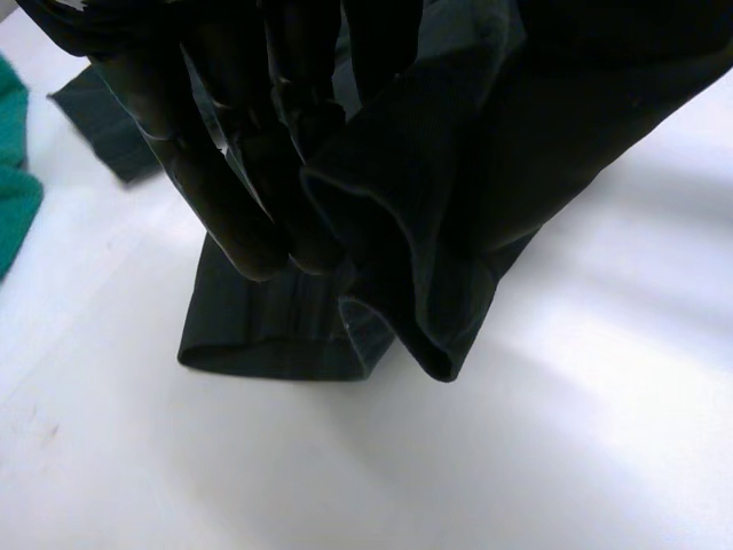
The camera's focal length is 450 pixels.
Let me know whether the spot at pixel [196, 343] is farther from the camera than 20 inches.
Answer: Nope.
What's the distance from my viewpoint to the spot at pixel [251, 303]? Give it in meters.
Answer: 0.252
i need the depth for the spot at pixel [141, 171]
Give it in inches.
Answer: 13.2
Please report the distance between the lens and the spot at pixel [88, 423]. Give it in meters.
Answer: 0.249
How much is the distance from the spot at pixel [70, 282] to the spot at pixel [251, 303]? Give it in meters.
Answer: 0.146
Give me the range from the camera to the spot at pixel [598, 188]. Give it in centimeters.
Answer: 23.1
